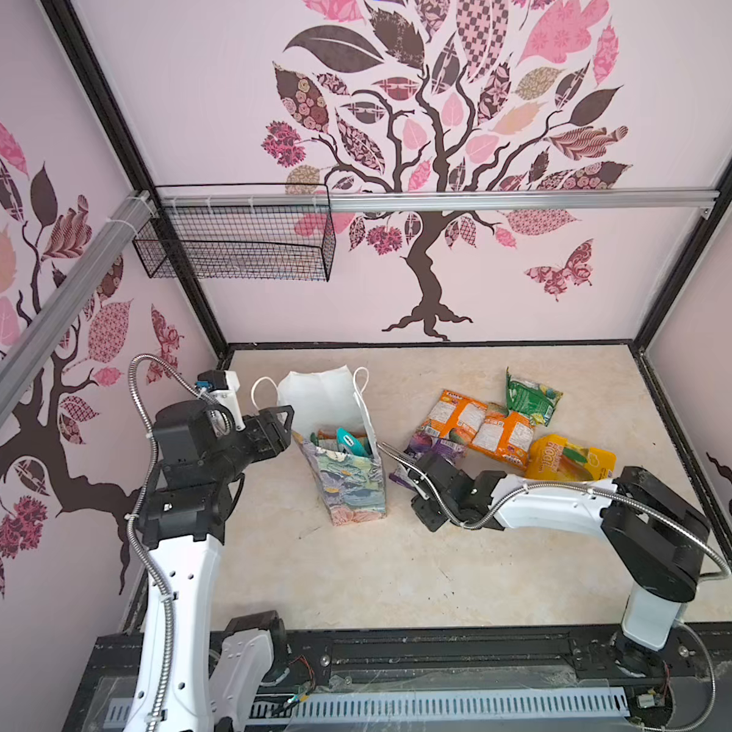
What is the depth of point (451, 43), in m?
0.746
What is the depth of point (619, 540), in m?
0.472
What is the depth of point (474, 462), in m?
0.988
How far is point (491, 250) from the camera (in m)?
1.062
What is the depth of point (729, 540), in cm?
94.0
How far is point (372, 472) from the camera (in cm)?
74.1
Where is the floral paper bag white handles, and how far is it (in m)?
(338, 443), 0.823 m
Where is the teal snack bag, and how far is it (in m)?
(345, 438), 0.817 m
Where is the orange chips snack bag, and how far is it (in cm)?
(322, 439), 95.2 cm
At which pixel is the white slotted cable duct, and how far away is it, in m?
(604, 702), 0.721 m
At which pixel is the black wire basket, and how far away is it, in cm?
(229, 244), 122.8 cm
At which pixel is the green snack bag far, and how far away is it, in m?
(538, 402), 1.062 m
